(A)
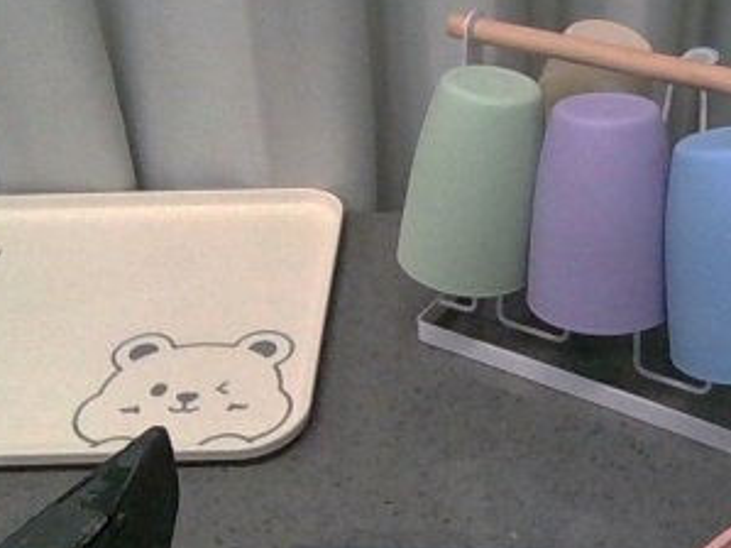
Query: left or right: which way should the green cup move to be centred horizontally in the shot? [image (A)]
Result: left
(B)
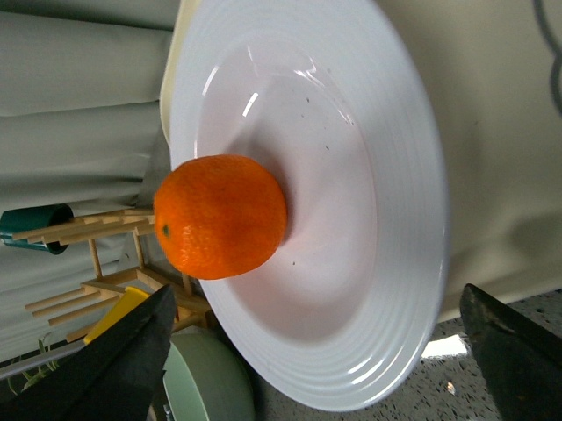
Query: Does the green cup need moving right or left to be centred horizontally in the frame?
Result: right
